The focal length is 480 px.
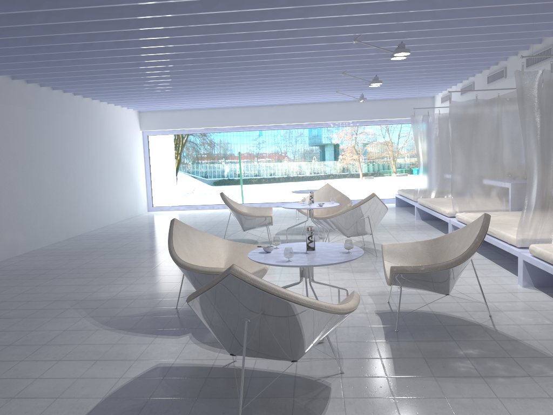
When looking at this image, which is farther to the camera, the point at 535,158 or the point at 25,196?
the point at 25,196

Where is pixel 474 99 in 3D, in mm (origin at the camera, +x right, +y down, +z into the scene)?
(2566, -1397, 6210)

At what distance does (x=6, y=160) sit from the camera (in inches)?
258

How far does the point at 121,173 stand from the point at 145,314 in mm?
7142

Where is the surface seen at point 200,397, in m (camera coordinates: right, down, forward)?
(-0.39, 0.98, 2.47)

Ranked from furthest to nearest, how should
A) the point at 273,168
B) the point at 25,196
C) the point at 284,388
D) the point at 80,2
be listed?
the point at 273,168 > the point at 25,196 > the point at 80,2 > the point at 284,388

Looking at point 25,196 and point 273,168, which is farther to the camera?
point 273,168

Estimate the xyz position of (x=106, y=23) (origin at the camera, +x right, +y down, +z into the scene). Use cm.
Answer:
(-158, -171, 447)

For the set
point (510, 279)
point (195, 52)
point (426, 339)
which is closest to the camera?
point (426, 339)

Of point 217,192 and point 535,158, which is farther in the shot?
point 217,192

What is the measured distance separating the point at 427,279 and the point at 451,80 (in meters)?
6.49

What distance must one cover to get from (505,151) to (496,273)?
223 cm

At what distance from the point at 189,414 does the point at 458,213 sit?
484cm

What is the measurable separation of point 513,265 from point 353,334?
262 cm

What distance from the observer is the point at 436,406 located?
7.51 ft

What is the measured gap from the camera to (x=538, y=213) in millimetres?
4123

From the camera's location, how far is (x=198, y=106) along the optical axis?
11126 mm

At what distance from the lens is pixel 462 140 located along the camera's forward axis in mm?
6258

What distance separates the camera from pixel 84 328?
3.60m

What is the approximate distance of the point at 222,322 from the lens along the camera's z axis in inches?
91.0

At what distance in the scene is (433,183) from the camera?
853 centimetres

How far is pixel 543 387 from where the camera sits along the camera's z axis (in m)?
2.42

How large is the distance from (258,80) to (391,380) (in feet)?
20.2
